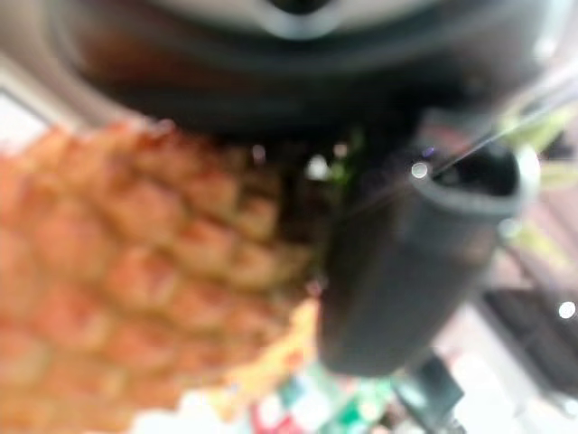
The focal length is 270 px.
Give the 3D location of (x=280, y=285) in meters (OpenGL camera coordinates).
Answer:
(-0.006, -0.015, -0.069)

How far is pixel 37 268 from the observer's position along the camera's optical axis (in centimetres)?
5.4

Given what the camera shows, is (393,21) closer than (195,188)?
Yes

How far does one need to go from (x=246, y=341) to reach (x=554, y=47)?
0.329ft

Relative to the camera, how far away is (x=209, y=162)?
2.57 inches

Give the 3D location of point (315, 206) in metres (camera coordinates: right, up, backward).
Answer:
(0.004, 0.006, -0.074)

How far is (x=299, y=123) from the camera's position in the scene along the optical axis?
2.38 inches

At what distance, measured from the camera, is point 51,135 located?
0.238 ft

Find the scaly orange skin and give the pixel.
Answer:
(136, 272)

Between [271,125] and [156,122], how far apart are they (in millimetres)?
29

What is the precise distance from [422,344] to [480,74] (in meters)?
0.058

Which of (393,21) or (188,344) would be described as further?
(188,344)

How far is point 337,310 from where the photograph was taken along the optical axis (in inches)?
2.55

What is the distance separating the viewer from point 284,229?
69mm

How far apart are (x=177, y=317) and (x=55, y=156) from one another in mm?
49

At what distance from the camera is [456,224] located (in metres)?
0.046

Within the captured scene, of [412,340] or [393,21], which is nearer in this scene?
[393,21]

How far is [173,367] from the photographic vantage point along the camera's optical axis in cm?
6.6
